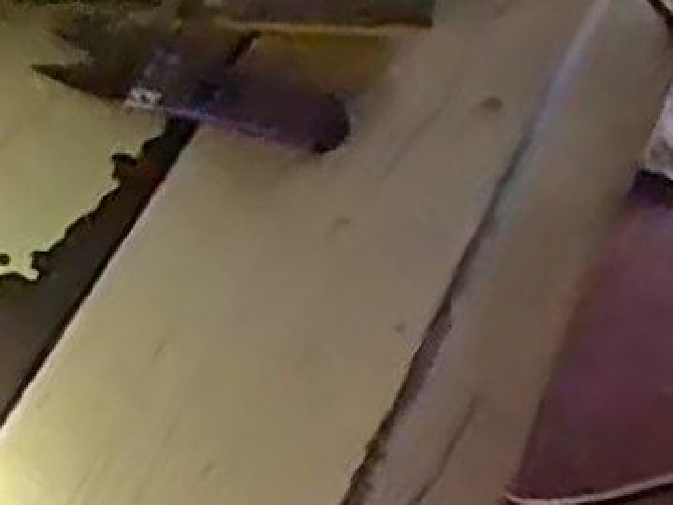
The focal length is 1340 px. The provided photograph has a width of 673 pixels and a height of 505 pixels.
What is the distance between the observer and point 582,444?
4.339ft

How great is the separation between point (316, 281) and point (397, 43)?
92mm

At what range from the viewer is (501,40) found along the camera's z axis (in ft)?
1.469

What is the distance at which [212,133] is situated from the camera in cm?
41.0

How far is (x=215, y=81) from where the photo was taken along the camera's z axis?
0.427 metres

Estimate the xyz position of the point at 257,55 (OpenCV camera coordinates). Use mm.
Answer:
(-25, -63, 430)

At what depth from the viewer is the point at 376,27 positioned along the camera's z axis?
43.4 cm

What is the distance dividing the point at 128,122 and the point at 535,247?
0.134 metres

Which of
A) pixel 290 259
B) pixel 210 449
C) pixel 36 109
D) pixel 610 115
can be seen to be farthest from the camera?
pixel 610 115

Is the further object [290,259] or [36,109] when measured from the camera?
[36,109]

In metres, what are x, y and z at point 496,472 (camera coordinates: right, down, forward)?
(0.044, 0.062, 0.379)

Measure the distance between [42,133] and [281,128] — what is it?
0.250ft

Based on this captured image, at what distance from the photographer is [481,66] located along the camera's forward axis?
0.440 meters

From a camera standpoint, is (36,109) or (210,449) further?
(36,109)

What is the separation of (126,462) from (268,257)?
3.07 inches

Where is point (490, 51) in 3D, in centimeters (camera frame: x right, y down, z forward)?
(4.9, -6.4, 44.3)

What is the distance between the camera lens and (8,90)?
1.416 ft

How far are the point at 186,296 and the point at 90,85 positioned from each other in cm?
9.8

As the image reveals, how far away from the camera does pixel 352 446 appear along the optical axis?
361 mm

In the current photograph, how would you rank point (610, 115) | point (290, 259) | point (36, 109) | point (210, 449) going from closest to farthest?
point (210, 449), point (290, 259), point (36, 109), point (610, 115)

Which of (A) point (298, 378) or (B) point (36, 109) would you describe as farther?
(B) point (36, 109)

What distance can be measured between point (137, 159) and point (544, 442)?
3.187 ft

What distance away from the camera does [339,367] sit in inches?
14.69
